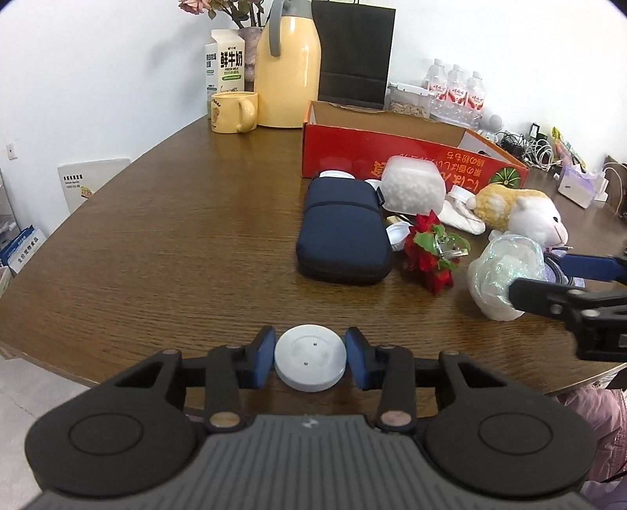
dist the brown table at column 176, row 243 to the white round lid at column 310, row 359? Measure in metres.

0.165 m

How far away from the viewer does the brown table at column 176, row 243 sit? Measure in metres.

0.236 m

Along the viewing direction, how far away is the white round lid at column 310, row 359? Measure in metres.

0.138 m

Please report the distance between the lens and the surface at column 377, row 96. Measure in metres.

0.627 m

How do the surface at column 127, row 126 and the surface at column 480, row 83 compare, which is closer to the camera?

The surface at column 480, row 83

